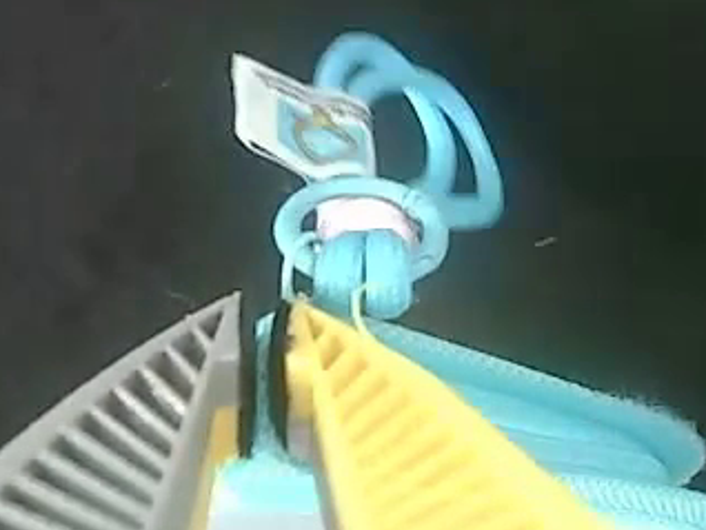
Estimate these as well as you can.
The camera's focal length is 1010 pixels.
**Question:** Tell me the distance from the camera to the spot at pixel (611, 98).
A. 0.269 meters B. 0.133 meters
**Answer:** A

**Question:** Tell me the distance from the camera to the spot at pixel (223, 12).
A. 0.279 meters B. 0.192 meters
**Answer:** A

**Question:** Tell me the distance from the camera to the spot at pixel (21, 162).
A. 0.140 meters B. 0.294 meters
**Answer:** B

**Question:** Tell me the distance from the camera to the spot at pixel (549, 511).
A. 0.095 meters B. 0.065 meters
**Answer:** A

**Question:** Tell me the distance from the camera to the spot at pixel (389, 495).
A. 0.100 meters B. 0.055 meters C. 0.180 meters
**Answer:** A

